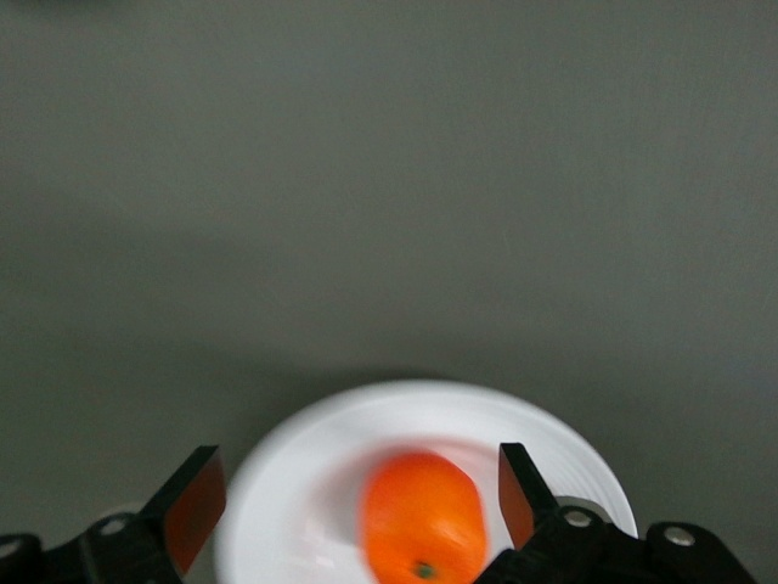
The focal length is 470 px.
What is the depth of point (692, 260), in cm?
23.8
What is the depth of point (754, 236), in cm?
23.4
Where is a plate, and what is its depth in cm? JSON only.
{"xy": [285, 529], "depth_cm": 25.6}
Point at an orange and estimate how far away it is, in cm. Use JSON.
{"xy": [422, 529], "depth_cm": 21.4}
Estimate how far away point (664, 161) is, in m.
0.227
